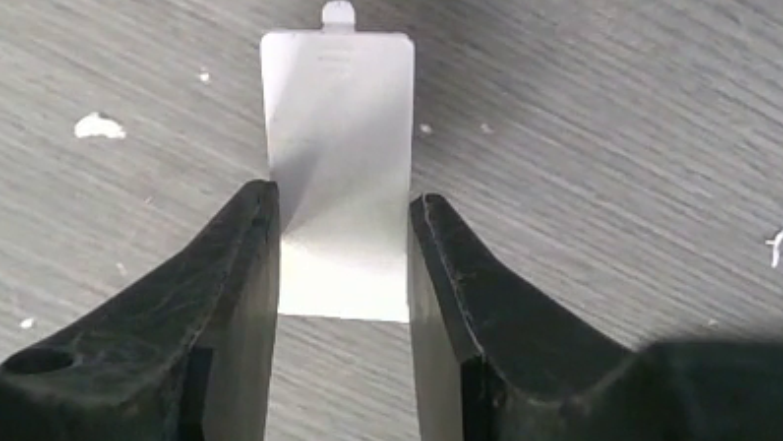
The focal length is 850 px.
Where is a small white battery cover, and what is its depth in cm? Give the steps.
Location: (335, 69)
Opposite edges: (268, 161), (410, 161)
Apparent size = 410 - 268 = 142 px
Real size: about 2.4 cm
Depth = focal length * real size / apparent size = 850 * 2.4 / 142 = 14.4 cm
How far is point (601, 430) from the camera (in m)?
0.04
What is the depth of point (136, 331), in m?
0.08
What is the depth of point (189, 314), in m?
0.09
